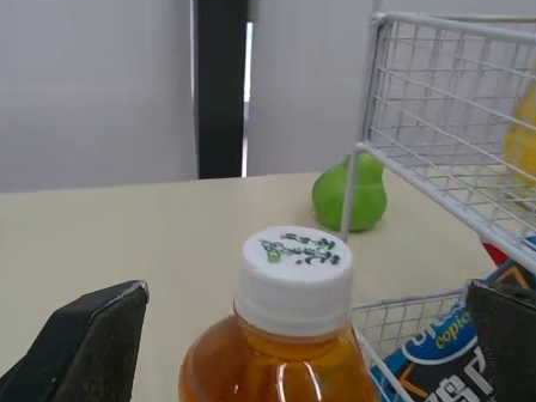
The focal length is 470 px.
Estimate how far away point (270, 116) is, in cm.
72.5
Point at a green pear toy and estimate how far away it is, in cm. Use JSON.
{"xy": [329, 189], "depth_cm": 45.8}
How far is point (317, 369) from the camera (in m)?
0.123
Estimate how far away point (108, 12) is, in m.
0.601
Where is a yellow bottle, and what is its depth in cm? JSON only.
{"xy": [279, 400], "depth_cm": 12.0}
